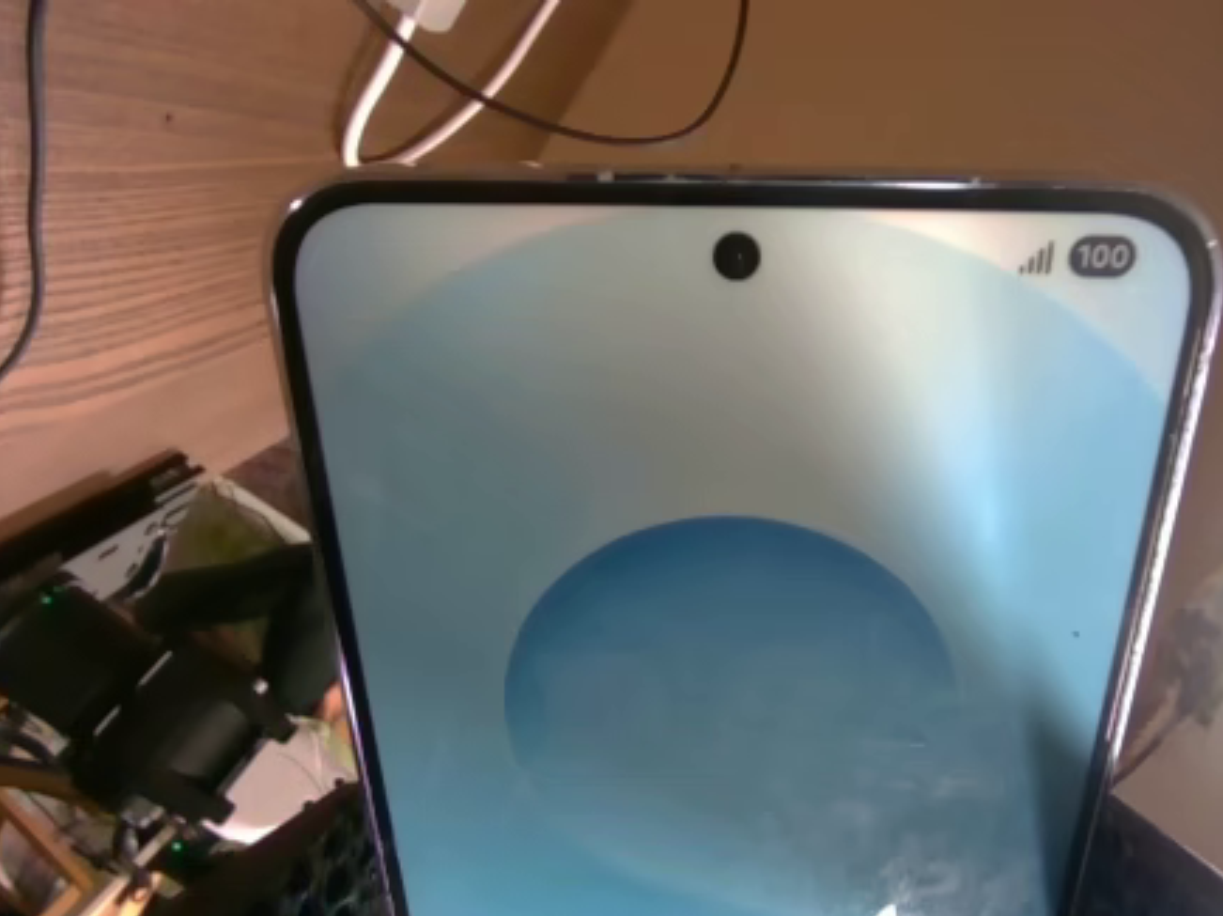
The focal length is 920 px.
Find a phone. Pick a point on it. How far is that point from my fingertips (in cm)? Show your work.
Where the fingertips would meet: pixel (722, 834), depth ≈ 9.5 cm
Phone: pixel (745, 432), depth ≈ 7.3 cm
Ahead = object depth - fingertip depth = 7.3 - 9.5 = -2.2 cm
Right of the fingertips ≈ 0.2 cm
Down from the fingertips ≈ -4.0 cm
Distance = √(ahead² + right² + down²) = √((-2.2)² + 0.2² + (-4.0)²) = 4.6 cm
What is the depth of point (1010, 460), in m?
0.072
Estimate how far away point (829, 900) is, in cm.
9.0
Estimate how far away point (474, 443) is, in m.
0.074
